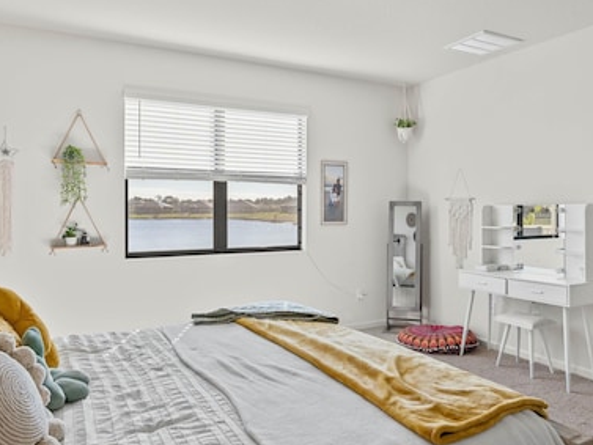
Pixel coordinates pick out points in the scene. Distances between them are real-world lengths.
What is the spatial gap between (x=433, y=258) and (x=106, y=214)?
10.8 ft

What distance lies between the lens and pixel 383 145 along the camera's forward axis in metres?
5.50

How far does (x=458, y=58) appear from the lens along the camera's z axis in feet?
14.9

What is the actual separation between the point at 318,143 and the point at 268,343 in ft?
10.1

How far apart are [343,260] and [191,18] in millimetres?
2821

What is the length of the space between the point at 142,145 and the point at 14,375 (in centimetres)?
322

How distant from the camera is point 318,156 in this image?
5.16m

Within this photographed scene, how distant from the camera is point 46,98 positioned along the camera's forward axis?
4.00m

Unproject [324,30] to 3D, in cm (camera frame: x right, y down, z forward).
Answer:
(23, -149, 384)

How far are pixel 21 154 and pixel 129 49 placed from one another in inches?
48.2

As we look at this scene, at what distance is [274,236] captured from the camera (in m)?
5.10

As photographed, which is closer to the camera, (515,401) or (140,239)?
(515,401)

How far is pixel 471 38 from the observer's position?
12.8 ft

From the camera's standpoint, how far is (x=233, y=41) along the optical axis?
13.6 feet

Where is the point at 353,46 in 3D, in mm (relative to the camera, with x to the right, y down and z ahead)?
(487, -1497, 4205)

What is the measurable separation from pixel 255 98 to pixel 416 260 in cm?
235

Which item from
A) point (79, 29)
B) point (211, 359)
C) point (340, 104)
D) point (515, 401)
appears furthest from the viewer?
point (340, 104)

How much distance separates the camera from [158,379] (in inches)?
78.1

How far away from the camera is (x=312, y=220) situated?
16.9 ft

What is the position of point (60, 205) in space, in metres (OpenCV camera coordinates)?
(-1.88, -0.14, 4.08)

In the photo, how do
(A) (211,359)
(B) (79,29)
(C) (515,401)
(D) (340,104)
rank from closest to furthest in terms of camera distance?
(C) (515,401) → (A) (211,359) → (B) (79,29) → (D) (340,104)

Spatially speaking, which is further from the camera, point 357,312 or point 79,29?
point 357,312

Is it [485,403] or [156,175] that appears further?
[156,175]
